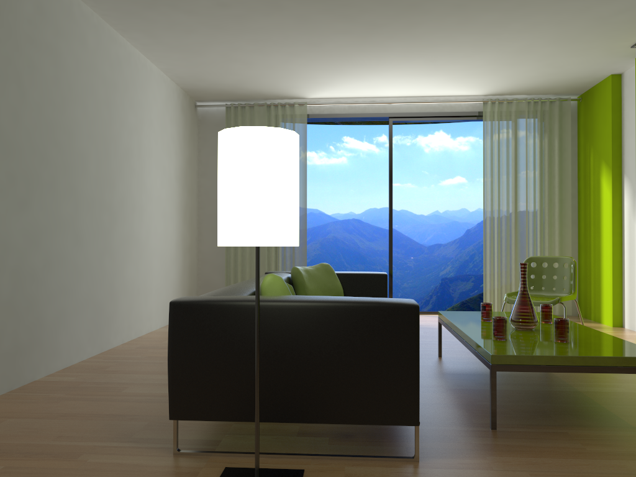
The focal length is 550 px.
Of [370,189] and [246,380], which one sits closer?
[246,380]

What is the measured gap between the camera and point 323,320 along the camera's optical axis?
85.6 inches

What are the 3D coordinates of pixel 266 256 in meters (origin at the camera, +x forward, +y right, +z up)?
(6.73, -0.63, -0.22)

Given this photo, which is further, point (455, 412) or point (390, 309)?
point (455, 412)

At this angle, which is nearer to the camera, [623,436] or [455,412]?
[623,436]

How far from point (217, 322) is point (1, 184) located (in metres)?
1.79

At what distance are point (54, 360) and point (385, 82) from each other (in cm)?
428

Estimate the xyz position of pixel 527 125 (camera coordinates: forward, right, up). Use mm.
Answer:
(6522, 2482, 1335)

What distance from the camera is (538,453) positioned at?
226cm

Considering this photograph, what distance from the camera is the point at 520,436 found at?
2454mm

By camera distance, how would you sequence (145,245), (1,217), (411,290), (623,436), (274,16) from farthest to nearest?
(411,290), (145,245), (274,16), (1,217), (623,436)

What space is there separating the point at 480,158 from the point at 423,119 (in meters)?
6.22

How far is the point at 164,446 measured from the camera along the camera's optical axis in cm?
233

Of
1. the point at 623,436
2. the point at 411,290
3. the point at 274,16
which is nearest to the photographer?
the point at 623,436

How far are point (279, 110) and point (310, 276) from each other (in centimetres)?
313

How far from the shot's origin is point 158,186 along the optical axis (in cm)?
557

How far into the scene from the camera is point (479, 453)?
226cm

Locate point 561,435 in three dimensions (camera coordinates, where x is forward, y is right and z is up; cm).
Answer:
(246, 109, -88)

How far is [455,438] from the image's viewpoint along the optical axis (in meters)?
2.43

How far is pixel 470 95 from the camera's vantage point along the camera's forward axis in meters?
6.59

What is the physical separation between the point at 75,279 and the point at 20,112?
1.23m

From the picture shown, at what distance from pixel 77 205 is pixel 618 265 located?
204 inches

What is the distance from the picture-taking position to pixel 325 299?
2.22m
